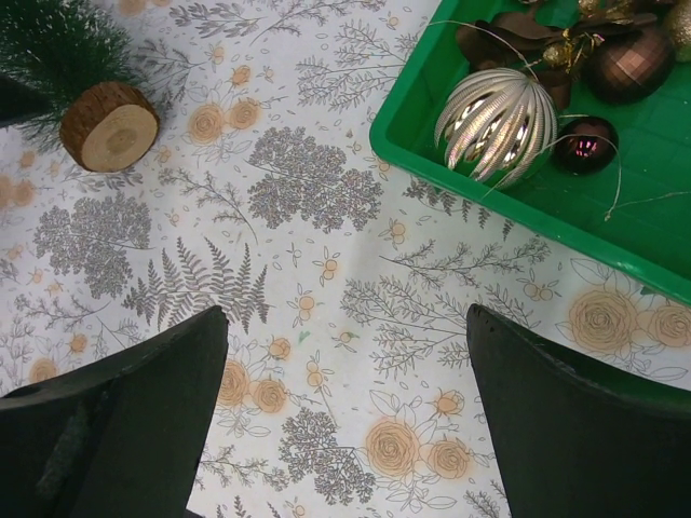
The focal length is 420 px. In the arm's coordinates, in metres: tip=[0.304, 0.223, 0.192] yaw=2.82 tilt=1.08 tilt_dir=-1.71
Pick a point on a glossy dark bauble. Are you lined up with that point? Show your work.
Glossy dark bauble: at (584, 153)
Spot straight below the gripper: (426, 328)
Gap right in the picture ≈ 0.112 m
Gap up in the picture ≈ 0.108 m
Picture right, in the arm's axes = (cos(yaw), sin(yaw)) = (cos(2.82), sin(2.82)) = (-0.949, 0.316)
Picture up, in the arm's axes = (-sin(yaw), cos(yaw)) = (-0.316, -0.949)
Move = gap right × picture right + gap up × picture up = 0.112 × (-0.949, 0.316) + 0.108 × (-0.316, -0.949) = (-0.140, -0.067) m
New position = tip + move = (0.304, 0.223) + (-0.140, -0.067) = (0.164, 0.156) m
Distance to move = √((-0.140)² + (-0.067)²) = 0.155 m
Lined up (within 0.02 m)? 0.155 ≥ 0.02, so no
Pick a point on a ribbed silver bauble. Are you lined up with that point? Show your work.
Ribbed silver bauble: at (498, 119)
Spot straight below the gripper: (426, 328)
Gap right in the picture ≈ 0.059 m
Gap up in the picture ≈ 0.117 m
Picture right, in the arm's axes = (cos(yaw), sin(yaw)) = (cos(2.82), sin(2.82)) = (-0.949, 0.316)
Picture up, in the arm's axes = (-sin(yaw), cos(yaw)) = (-0.316, -0.949)
Move = gap right × picture right + gap up × picture up = 0.059 × (-0.949, 0.316) + 0.117 × (-0.316, -0.949) = (-0.093, -0.092) m
New position = tip + move = (0.304, 0.223) + (-0.093, -0.092) = (0.211, 0.131) m
Distance to move = √((-0.093)² + (-0.092)²) = 0.131 m
Lined up (within 0.02 m)? 0.131 ≥ 0.02, so no
